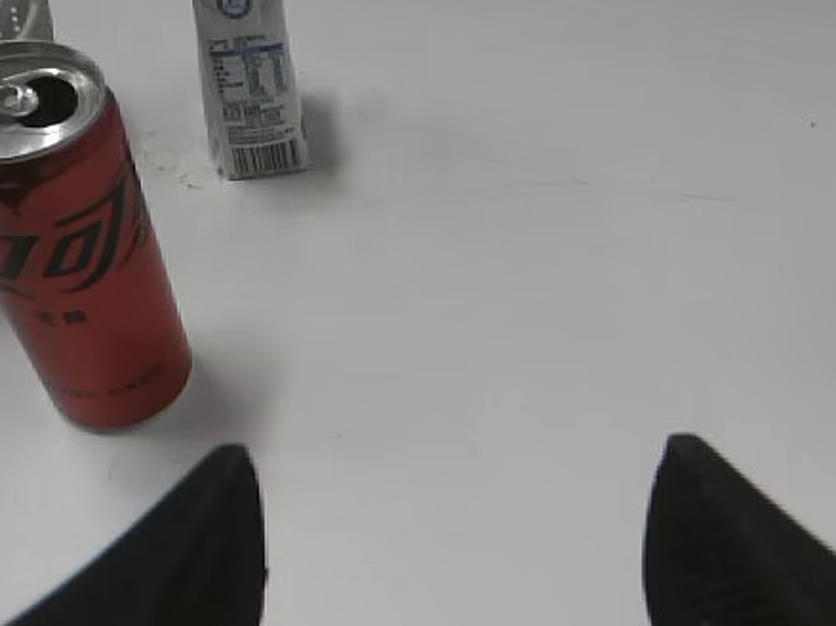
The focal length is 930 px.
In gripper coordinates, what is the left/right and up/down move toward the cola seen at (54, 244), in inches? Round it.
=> You'd move 5 in to the left and 1 in down.
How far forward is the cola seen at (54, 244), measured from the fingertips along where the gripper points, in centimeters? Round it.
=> 17 cm along the approach axis.
